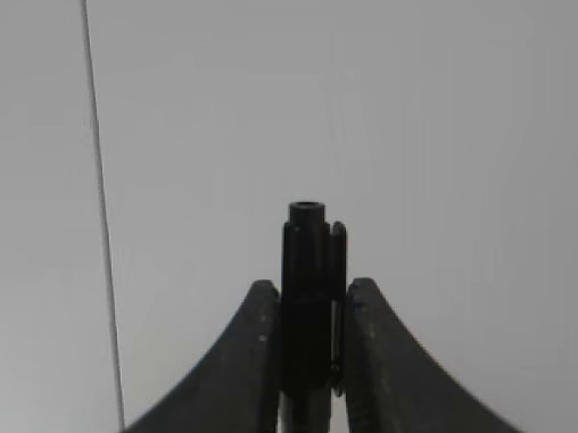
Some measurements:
(1) I'd like the distance from the camera to the spot at (x=182, y=196).
Solution: 36.4 cm.
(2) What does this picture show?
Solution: Two dark gripper fingers hold a slim black object, probably a pen or marker, upright in front of a plain grey surface with a thin seam on the left.
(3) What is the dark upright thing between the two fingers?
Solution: It looks like a black pen or marker with a narrow clip-like piece on its side.
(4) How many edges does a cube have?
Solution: 12 edges
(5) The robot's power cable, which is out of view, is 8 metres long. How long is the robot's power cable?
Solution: 8 metres
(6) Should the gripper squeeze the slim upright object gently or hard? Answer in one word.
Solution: Gently
(7) What's the distance to the black pen located at (x=310, y=333) from the camera position?
Solution: 11.3 cm.
